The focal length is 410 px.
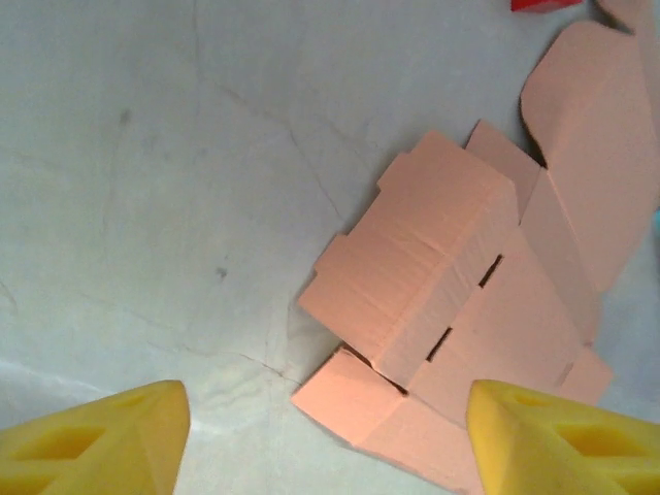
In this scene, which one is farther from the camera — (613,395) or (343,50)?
(613,395)

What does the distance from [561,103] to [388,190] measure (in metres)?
0.143

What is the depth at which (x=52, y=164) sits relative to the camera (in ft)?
0.381

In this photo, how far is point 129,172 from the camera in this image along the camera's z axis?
12.7cm

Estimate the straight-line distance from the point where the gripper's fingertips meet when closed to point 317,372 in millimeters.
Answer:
90

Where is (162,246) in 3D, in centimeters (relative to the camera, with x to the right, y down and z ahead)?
(-5.5, -0.1, 13.7)

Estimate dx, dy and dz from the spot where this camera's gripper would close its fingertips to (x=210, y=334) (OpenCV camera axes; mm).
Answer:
(-44, -3, 60)

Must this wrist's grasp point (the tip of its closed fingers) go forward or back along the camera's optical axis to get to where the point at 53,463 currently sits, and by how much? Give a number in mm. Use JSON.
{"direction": "back", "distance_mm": 34}

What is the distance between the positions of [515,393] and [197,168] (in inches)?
4.51

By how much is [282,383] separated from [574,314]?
240 millimetres

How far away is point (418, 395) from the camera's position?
20.0 cm

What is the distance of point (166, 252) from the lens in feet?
0.453

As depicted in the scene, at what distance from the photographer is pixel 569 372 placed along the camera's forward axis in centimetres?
29.2

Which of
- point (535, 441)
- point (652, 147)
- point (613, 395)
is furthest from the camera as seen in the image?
point (613, 395)

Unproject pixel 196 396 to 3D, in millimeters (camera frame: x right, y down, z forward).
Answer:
(-49, 57, 156)

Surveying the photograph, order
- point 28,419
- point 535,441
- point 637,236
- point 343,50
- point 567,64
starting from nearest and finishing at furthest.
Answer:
point 535,441 < point 28,419 < point 343,50 < point 567,64 < point 637,236

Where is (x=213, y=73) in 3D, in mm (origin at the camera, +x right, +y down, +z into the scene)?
(-37, -58, 134)

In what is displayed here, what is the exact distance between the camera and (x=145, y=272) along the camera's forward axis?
0.136m

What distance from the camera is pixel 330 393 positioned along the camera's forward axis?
0.184 meters

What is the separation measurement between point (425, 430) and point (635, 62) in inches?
11.10

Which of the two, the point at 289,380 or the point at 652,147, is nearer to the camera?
the point at 289,380

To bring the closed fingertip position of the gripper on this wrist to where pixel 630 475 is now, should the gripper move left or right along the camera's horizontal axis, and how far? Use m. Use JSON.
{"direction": "right", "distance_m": 0.043}

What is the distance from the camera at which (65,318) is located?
12.6 centimetres

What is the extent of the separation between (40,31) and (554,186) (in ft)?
0.835

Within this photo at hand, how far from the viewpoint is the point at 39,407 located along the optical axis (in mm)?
127

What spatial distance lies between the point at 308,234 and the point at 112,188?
0.074 meters
